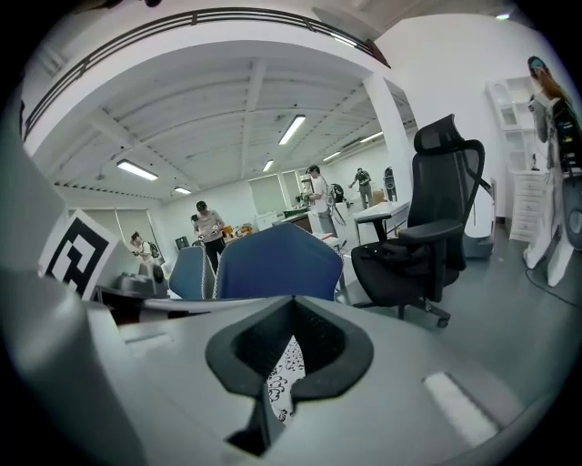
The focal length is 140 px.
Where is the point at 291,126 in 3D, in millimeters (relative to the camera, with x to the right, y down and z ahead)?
(-34, -1955, 2222)

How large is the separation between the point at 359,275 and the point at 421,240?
42.4cm

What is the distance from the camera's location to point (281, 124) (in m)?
2.553

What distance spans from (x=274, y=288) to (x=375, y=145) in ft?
18.358

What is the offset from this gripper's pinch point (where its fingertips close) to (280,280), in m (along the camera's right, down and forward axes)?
(-0.032, 0.101, 0.302)

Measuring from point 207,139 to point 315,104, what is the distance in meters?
2.193

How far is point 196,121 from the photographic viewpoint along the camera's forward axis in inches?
57.37

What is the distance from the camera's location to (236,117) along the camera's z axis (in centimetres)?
186.3

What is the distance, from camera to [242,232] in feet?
14.732

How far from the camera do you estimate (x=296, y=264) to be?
43.6cm

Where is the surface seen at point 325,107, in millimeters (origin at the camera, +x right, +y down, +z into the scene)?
(648, -2509, 2206)

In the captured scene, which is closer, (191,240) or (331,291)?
(331,291)

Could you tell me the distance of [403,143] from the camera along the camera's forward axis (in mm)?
1256

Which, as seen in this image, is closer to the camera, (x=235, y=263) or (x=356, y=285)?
(x=235, y=263)

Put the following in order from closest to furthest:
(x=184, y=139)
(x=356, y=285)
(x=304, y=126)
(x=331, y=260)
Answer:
(x=331, y=260) < (x=356, y=285) < (x=184, y=139) < (x=304, y=126)

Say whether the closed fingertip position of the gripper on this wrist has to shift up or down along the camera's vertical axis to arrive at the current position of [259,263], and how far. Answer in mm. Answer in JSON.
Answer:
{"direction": "down", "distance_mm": 44}

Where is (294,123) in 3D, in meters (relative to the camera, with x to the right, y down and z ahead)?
(0.016, -1.941, 2.106)

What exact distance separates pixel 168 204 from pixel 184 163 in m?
2.814

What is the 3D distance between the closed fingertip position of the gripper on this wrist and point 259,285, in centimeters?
30.8

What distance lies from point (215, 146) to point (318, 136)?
2.874m

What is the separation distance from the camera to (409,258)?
0.493m

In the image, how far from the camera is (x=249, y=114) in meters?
1.734

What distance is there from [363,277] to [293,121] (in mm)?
2651

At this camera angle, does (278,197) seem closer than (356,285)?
No

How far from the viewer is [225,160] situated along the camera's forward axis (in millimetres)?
3464

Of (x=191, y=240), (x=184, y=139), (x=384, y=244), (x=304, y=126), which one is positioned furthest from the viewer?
(x=191, y=240)

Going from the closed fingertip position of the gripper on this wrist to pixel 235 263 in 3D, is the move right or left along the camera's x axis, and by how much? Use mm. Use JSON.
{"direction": "left", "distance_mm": 156}
